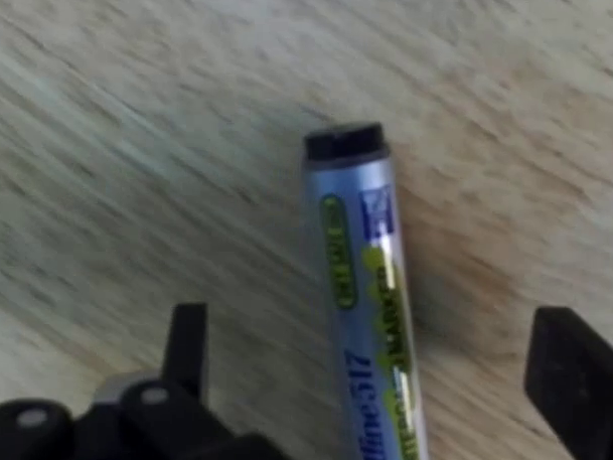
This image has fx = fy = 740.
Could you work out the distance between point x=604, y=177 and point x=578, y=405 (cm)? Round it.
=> 5 cm
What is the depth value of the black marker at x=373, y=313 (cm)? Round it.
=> 16 cm
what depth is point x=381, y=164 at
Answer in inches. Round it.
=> 6 in
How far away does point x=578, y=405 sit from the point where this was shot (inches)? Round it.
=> 6 in
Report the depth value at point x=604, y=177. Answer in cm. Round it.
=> 17 cm
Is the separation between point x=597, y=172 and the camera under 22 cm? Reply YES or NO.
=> YES
